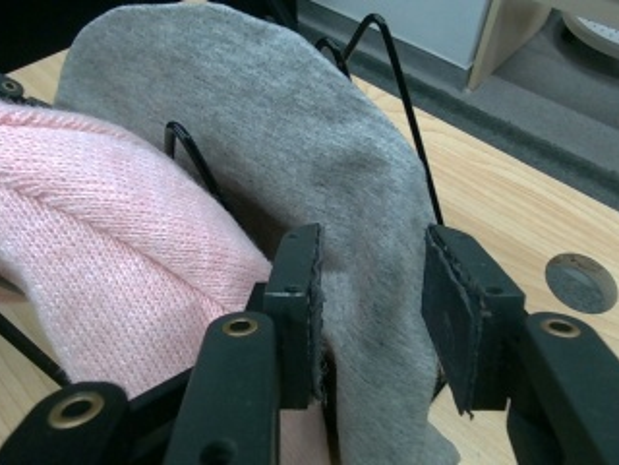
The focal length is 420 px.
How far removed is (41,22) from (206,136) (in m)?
1.329

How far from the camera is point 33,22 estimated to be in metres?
1.149

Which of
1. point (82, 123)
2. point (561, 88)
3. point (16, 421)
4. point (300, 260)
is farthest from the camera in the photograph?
point (561, 88)

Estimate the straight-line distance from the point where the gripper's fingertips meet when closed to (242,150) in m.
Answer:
0.062

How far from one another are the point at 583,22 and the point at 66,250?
5.983 feet

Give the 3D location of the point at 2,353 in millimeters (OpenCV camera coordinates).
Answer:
(-190, 75, 273)

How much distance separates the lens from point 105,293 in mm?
97

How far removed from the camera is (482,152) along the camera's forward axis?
36.8 centimetres

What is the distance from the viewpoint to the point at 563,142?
1.211 metres

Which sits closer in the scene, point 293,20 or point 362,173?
point 362,173

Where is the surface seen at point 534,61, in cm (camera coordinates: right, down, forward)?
(81.7, -62.2, 146.3)

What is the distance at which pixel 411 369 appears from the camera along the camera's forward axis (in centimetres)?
12.1

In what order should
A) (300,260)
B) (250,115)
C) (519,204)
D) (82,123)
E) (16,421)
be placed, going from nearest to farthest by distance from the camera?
1. (300,260)
2. (82,123)
3. (250,115)
4. (16,421)
5. (519,204)

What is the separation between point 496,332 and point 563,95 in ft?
5.198

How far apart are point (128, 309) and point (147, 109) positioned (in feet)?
0.288

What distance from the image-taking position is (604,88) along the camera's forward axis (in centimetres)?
135.6

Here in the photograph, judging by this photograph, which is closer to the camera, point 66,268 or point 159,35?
point 66,268

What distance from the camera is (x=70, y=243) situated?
95mm

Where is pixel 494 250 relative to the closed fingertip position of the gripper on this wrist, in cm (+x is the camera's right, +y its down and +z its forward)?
(12.1, 0.7, 19.2)

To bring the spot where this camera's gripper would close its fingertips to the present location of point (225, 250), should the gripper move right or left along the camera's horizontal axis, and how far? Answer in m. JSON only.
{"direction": "left", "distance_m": 0.038}

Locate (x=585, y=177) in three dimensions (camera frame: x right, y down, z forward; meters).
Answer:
(0.774, -0.155, 1.125)

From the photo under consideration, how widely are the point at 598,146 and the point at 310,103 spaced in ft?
4.542

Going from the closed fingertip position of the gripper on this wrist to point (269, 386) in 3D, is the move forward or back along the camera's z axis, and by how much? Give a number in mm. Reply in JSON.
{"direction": "back", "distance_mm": 56}

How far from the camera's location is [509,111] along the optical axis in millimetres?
1307

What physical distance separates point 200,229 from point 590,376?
85 millimetres

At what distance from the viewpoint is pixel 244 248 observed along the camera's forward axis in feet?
0.315

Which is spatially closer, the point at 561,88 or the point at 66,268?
the point at 66,268
